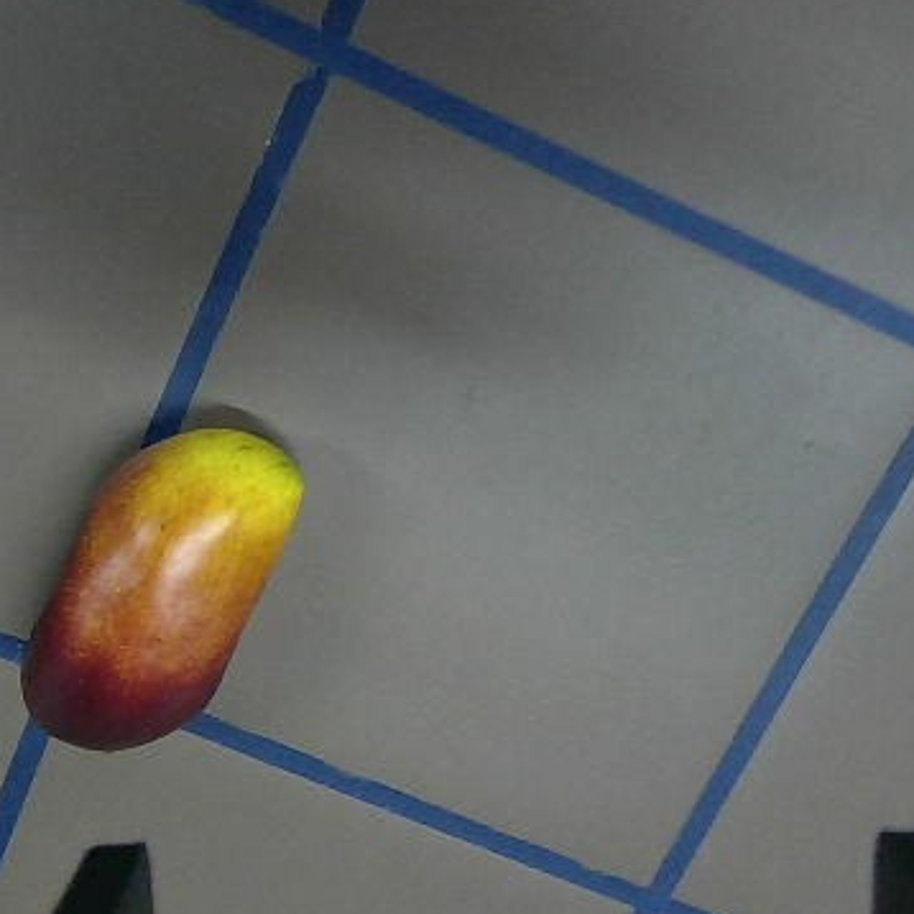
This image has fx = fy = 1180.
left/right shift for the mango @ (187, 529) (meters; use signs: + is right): -0.08
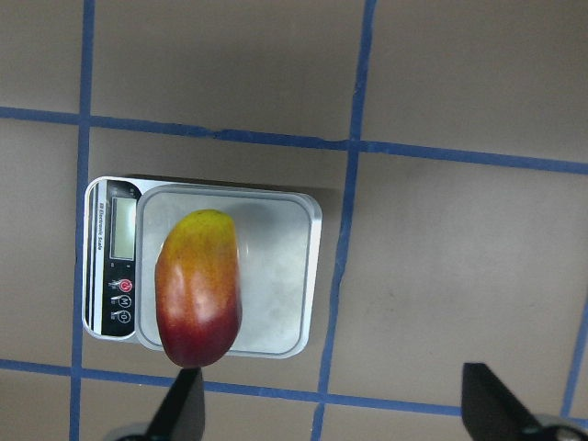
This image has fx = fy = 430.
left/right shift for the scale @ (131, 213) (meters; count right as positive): -0.16
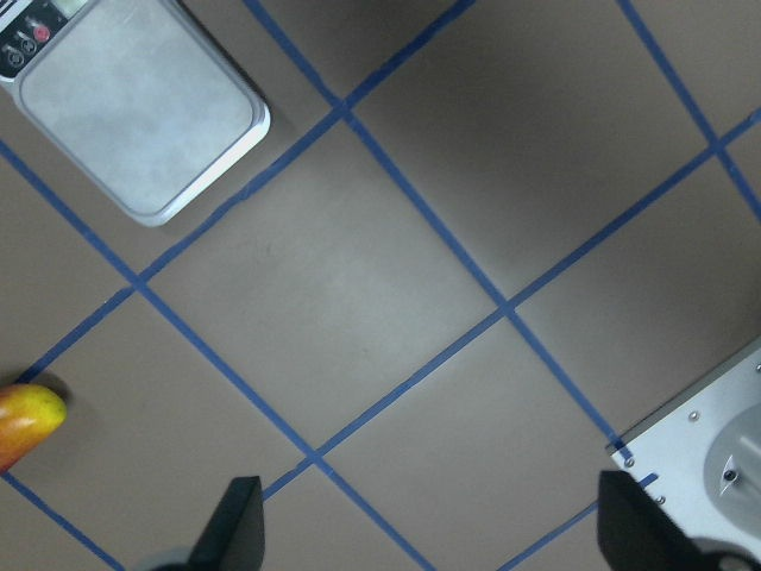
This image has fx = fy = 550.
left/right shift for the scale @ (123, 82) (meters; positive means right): -0.21
